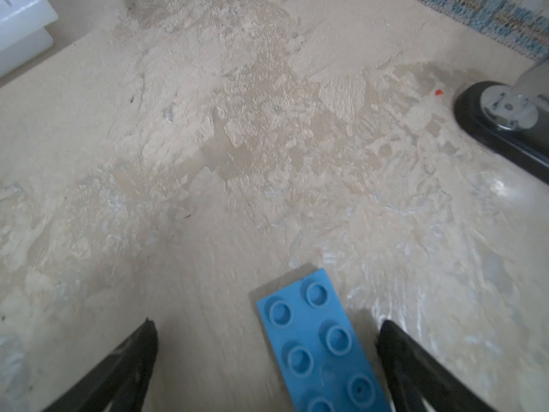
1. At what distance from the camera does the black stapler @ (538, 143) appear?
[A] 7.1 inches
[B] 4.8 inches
B
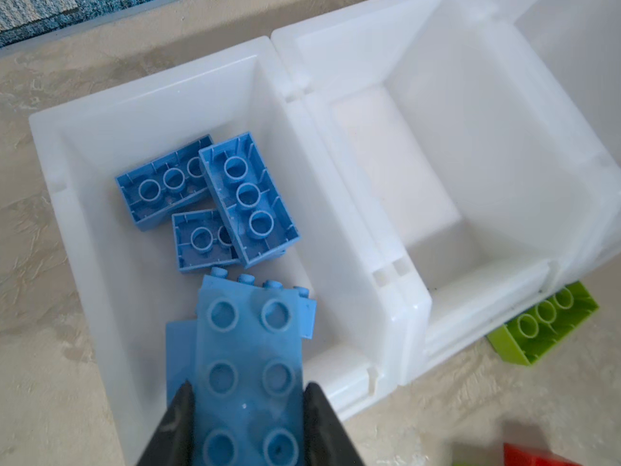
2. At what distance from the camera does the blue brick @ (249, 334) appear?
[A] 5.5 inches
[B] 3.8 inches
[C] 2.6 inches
B
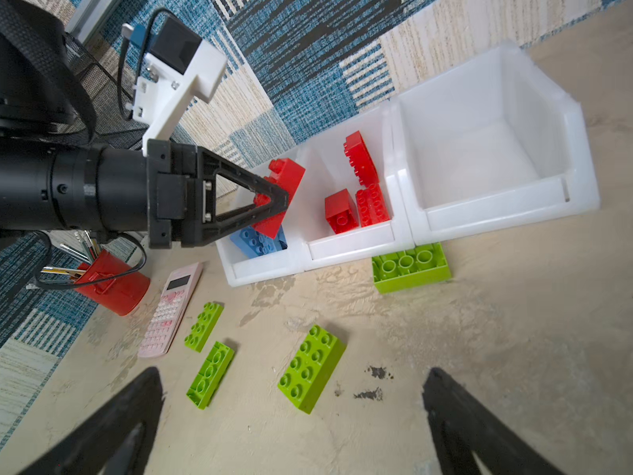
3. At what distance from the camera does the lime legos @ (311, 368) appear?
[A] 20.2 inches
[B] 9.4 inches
B
